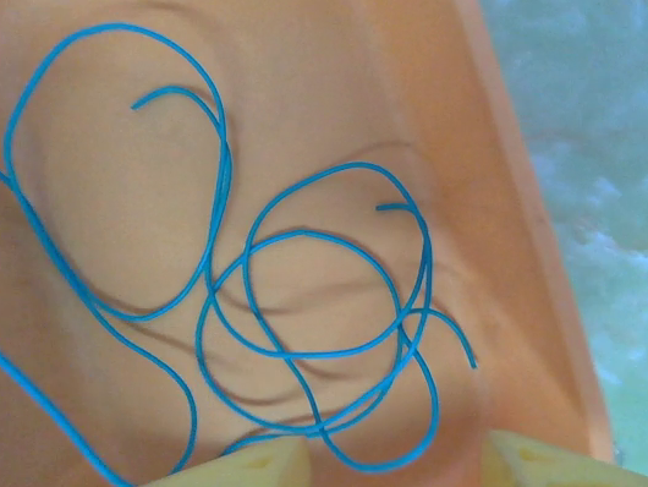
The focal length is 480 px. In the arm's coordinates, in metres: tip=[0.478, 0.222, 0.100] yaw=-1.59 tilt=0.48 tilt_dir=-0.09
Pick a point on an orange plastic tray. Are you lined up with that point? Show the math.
Orange plastic tray: pixel (335, 67)
Going straight down, the gripper lands at: (385, 381)
Gap right in the image ≈ -0.015 m
Gap up in the image ≈ 0.115 m
Image right, in the arm's axes = (cos(yaw), sin(yaw)) = (cos(-1.59), sin(-1.59)) = (-0.019, -1.000)
Image up, in the arm's axes = (-sin(yaw), cos(yaw)) = (1.000, -0.019)
Move = gap right × image right + gap up × image up = -0.015 × (-0.019, -1.000) + 0.115 × (1.000, -0.019) = (0.115, 0.013) m
Target = tip + move = (0.478, 0.222) + (0.115, 0.013) = (0.593, 0.235) m
Distance to move = √(0.115² + 0.013²) = 0.116 m
Lined up (within 0.02 m)? 0.116 ≥ 0.02, so no
